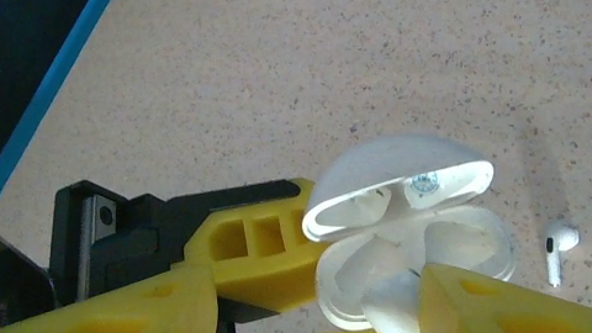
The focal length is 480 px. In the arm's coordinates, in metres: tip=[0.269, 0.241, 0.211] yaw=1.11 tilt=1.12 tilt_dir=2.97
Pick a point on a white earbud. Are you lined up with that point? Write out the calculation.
White earbud: at (555, 242)
Where the gripper would land if lowered vertically: (362, 308)
Error right in the picture ≈ 0.033 m
Error up in the picture ≈ 0.055 m
Picture right, in the arm's axes = (cos(yaw), sin(yaw)) = (cos(1.11), sin(1.11)) = (0.445, 0.896)
Picture up, in the arm's axes = (-sin(yaw), cos(yaw)) = (-0.896, 0.445)
Move = error right · picture right + error up · picture up = 0.033 · (0.445, 0.896) + 0.055 · (-0.896, 0.445) = (-0.035, 0.054) m
Target = tip + move = (0.269, 0.241) + (-0.035, 0.054) = (0.234, 0.295) m
Distance to move = √((-0.035)² + 0.054²) = 0.064 m
Lined up (within 0.02 m)? 0.064 ≥ 0.02, so no
